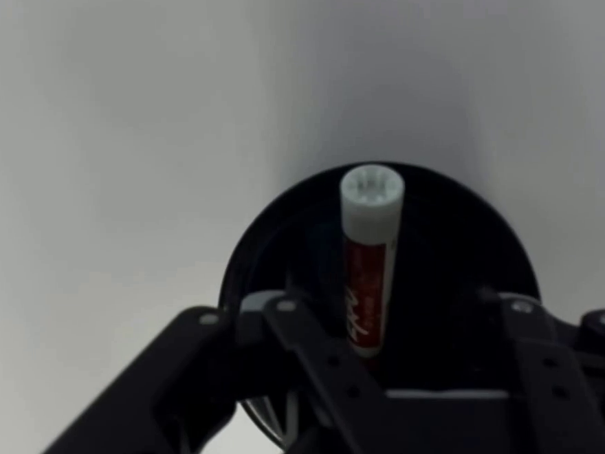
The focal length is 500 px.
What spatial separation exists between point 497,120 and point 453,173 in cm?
3.3

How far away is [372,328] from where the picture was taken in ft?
0.62

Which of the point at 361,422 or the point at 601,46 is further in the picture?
the point at 601,46

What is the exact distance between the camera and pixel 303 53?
0.844ft

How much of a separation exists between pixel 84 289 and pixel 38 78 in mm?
115

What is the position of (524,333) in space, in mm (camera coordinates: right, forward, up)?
(49, 115, -24)

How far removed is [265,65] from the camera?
0.847 ft

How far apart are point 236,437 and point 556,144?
0.22 meters

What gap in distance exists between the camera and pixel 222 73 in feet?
0.85

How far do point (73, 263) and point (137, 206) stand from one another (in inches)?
1.82

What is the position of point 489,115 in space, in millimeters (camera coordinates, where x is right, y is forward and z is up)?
(91, 252, 55)

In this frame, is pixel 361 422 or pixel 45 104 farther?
pixel 45 104

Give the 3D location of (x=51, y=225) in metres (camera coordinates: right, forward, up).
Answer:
(-0.134, 0.263, 0.001)

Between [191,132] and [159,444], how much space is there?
0.20 meters

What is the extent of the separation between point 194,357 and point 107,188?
18.4cm

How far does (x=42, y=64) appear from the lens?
0.26m

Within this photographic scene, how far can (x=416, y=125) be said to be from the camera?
0.833 feet

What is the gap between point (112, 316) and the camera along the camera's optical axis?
261 mm

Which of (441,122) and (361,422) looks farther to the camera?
(441,122)

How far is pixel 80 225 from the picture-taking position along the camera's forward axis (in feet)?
0.86

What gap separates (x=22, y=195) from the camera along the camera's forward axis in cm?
26.3
